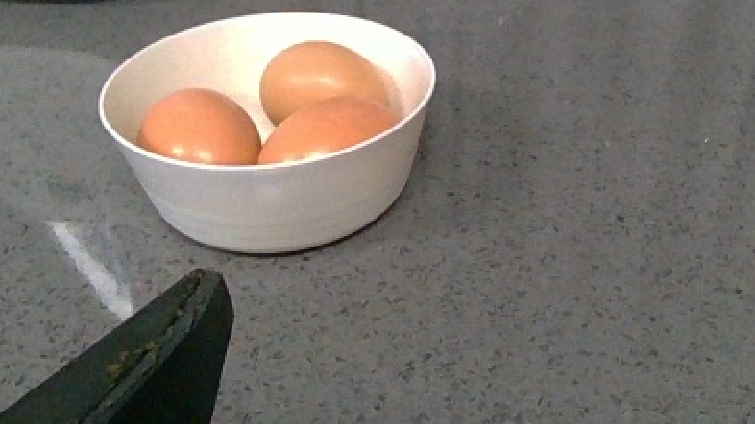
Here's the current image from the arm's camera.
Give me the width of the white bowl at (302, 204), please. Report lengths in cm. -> 10.2
